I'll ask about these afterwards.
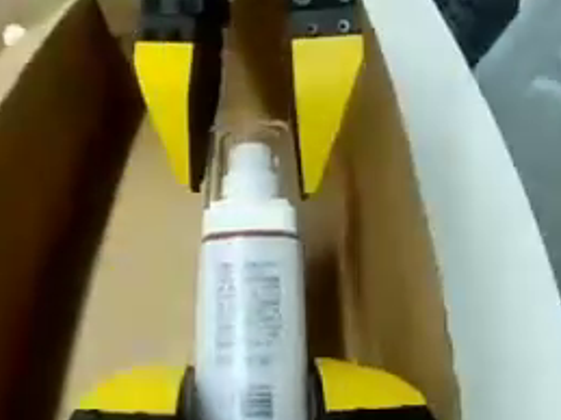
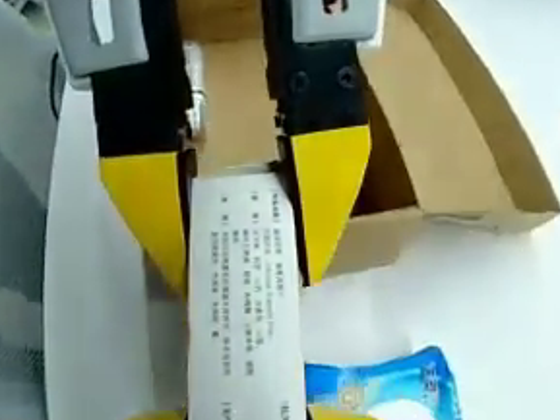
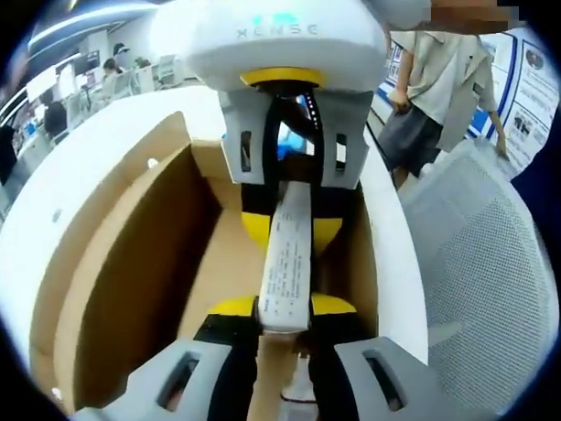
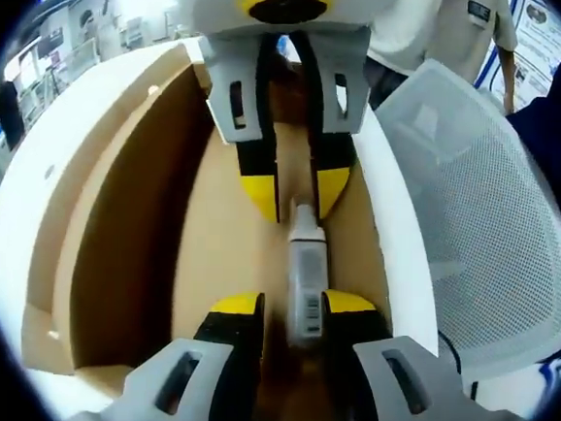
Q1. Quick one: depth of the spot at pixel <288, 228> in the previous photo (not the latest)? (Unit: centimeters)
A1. 12.8 cm

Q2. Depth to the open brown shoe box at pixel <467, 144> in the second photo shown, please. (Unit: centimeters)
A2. 31.9 cm

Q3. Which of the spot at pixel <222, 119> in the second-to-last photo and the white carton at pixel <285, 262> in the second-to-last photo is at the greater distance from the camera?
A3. the spot at pixel <222, 119> in the second-to-last photo

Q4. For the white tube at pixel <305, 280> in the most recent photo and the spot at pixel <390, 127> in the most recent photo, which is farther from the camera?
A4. the spot at pixel <390, 127> in the most recent photo

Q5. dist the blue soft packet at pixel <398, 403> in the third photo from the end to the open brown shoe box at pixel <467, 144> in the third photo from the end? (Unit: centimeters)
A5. 21.7 cm

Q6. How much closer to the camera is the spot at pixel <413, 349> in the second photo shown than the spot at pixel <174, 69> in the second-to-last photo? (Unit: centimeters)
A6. 275.0 cm

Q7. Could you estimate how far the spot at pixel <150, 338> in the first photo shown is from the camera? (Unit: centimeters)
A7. 19.1 cm

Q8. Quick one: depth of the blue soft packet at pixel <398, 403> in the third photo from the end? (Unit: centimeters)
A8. 22.2 cm

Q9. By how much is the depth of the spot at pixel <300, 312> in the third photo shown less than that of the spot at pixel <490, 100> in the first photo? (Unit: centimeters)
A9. 24.7 cm

